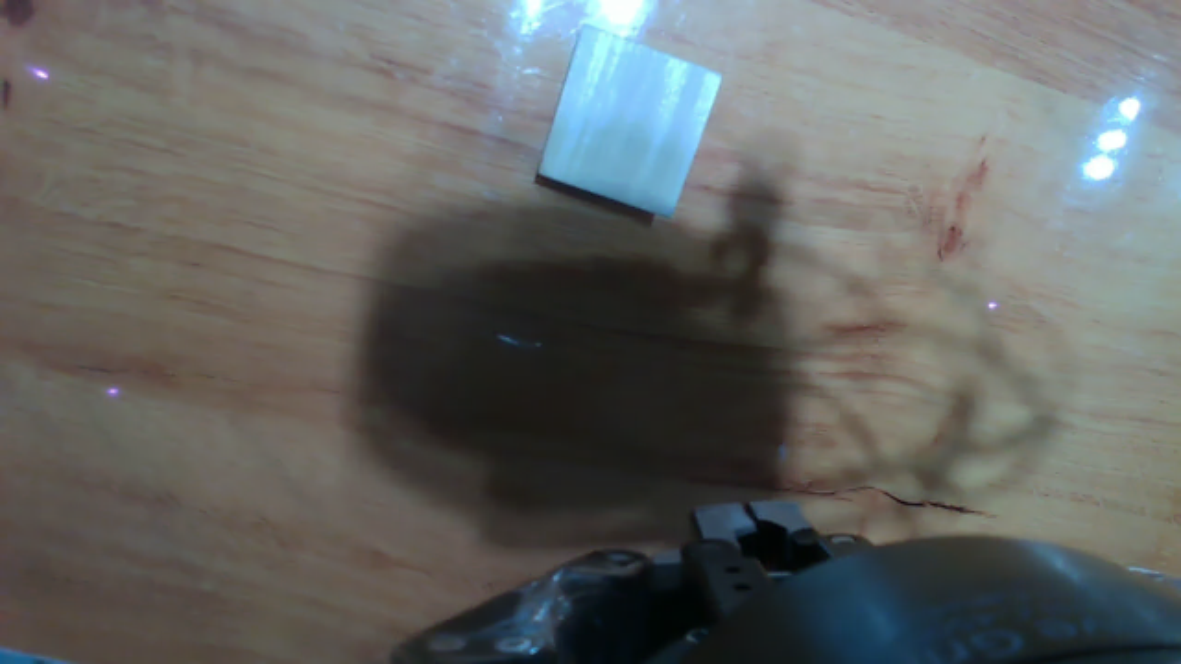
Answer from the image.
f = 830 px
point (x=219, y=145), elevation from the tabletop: 0 centimeters
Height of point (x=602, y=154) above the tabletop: 6 centimeters
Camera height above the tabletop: 40 centimeters
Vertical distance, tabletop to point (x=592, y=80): 6 centimeters
